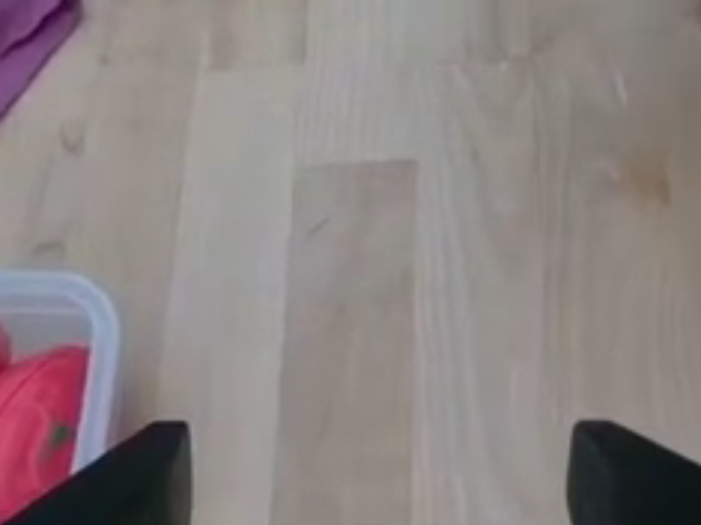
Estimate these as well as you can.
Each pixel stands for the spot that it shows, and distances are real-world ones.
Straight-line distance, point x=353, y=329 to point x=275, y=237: 51mm.
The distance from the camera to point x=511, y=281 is 352mm.
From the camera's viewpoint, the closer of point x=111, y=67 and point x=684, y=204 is point x=684, y=204.
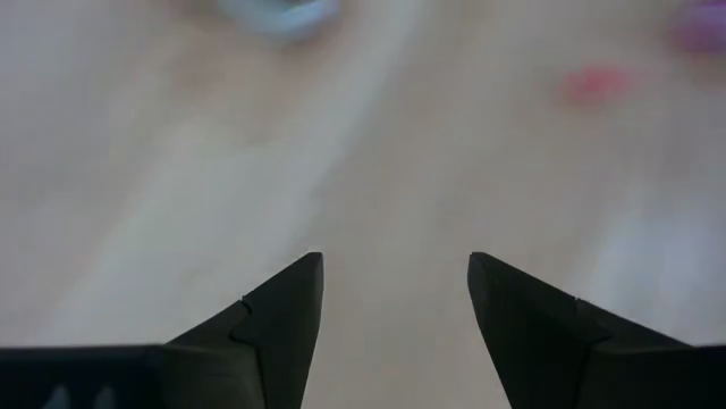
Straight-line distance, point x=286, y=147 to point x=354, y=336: 130mm.
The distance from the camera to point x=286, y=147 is 243mm.
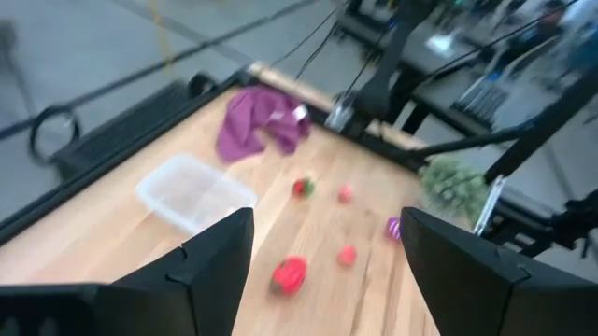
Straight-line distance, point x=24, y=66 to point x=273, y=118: 2099mm.
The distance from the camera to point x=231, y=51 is 2825mm.
